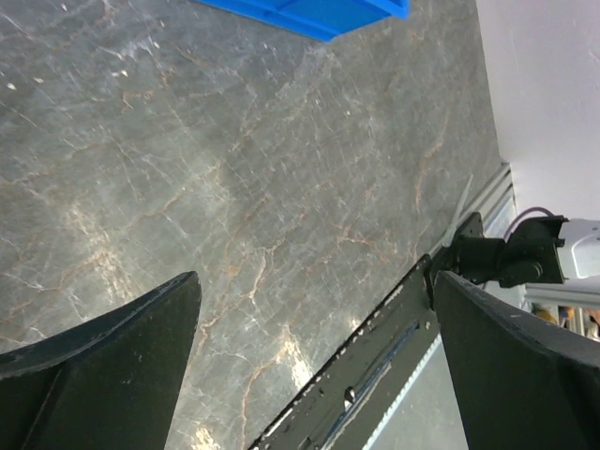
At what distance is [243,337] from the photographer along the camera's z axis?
321 mm

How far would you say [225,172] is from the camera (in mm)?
308

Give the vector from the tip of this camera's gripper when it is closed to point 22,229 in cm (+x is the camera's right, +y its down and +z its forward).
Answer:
(-15.1, -1.7, 6.8)

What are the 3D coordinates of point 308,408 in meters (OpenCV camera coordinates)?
(0.009, 0.170, 0.373)

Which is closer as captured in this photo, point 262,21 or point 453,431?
point 262,21

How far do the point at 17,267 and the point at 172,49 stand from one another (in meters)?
0.17

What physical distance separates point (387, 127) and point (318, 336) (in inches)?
9.83

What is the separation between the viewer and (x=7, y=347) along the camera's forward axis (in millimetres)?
213

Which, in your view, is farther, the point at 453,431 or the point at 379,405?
the point at 453,431

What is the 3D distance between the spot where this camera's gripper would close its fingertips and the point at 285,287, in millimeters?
207

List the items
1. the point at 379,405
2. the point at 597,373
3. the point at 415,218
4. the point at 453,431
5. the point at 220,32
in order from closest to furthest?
the point at 597,373, the point at 220,32, the point at 379,405, the point at 415,218, the point at 453,431

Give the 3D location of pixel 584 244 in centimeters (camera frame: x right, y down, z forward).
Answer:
(33.6, 2.3, 45.6)

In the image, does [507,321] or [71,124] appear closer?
[507,321]

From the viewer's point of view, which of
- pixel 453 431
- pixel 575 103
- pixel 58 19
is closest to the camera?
pixel 58 19

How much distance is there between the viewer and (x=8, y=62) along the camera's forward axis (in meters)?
0.21

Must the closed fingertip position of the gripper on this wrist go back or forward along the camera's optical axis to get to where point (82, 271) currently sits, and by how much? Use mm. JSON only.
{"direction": "forward", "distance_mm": 89}

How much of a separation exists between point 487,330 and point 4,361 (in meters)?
0.10

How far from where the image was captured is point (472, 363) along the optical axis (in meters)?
0.11

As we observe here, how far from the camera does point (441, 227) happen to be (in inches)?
22.38

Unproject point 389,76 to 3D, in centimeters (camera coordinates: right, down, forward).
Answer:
(10.5, -17.4, 46.9)

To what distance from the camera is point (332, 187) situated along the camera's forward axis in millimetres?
397

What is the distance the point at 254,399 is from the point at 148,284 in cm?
13.5

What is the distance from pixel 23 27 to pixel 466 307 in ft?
0.83

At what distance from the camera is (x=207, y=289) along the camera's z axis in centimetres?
29.7

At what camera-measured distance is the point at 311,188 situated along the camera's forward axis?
0.38 meters

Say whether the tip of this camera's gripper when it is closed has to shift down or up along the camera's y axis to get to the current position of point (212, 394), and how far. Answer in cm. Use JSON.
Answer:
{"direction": "down", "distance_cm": 10.5}

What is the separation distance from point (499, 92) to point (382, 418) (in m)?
0.61
